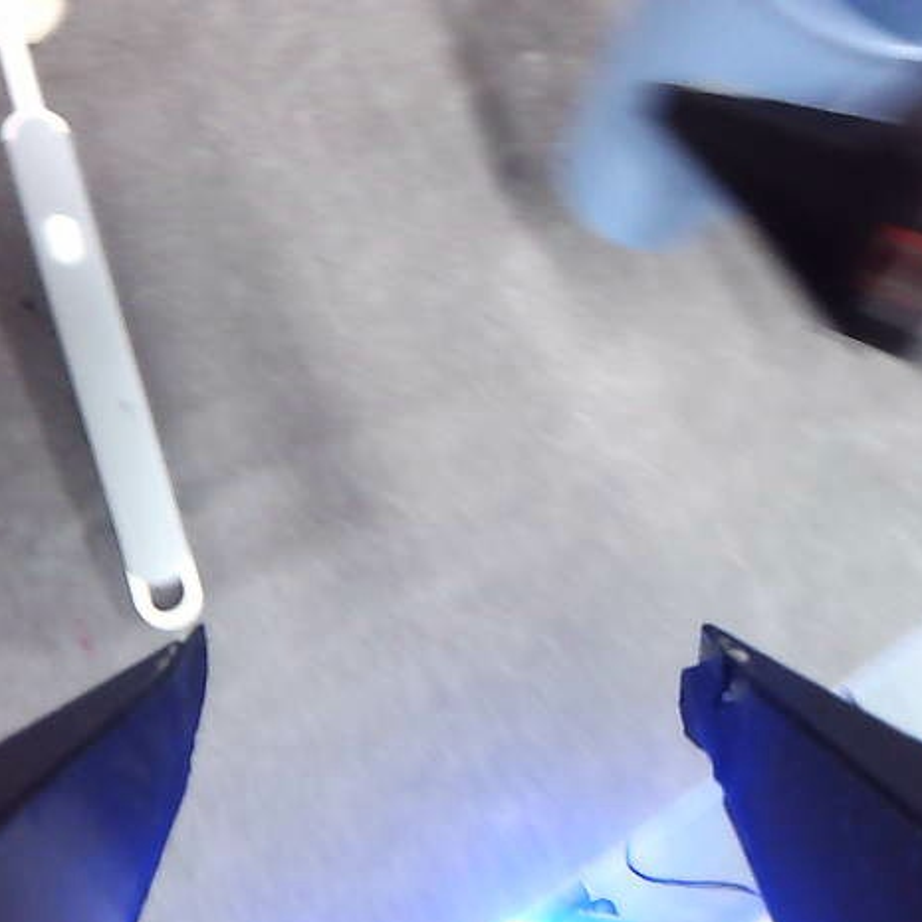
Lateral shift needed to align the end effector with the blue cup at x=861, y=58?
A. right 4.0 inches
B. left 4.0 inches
A.
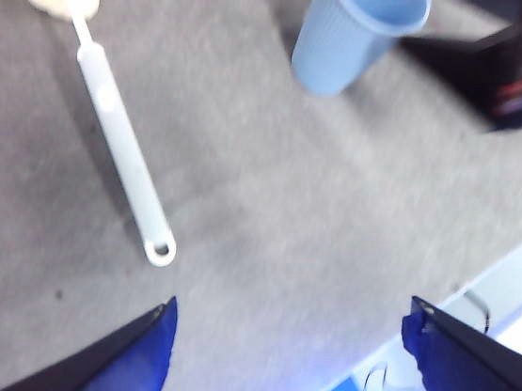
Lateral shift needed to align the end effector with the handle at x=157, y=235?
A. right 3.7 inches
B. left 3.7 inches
B.
